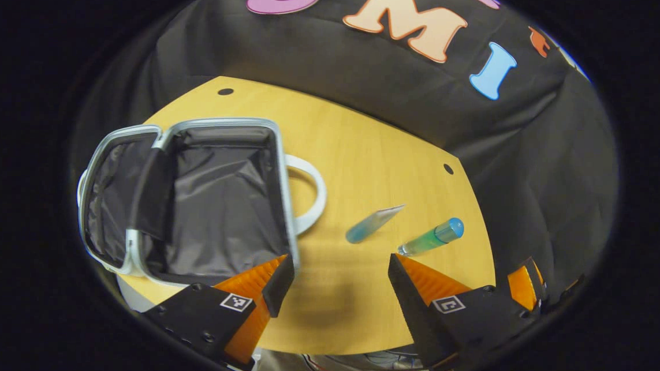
**Which has the lower depth value, the white handle located at column 320, row 194 or the wooden table located at column 366, row 151? Return JSON.**
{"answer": "white handle"}

**Compute the depth of the blue tube located at column 373, row 224 in camera coordinates. Report lengths in metres. Return JSON.**
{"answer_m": 0.232}

**What's the camera depth reading for the blue cap located at column 455, row 228 in metres? Return JSON.**
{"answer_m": 0.198}

**Depth reading at the small suitcase located at column 223, row 203 in metres? Return JSON.**
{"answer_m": 0.260}

**What is the distance between the small suitcase located at column 223, row 203 and the wooden table located at column 366, row 151, measured point to point in metres? Return JSON.**
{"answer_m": 0.359}

**Which has more distance from the camera: point column 409, row 79 or point column 246, row 303? Return JSON.**
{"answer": "point column 409, row 79"}

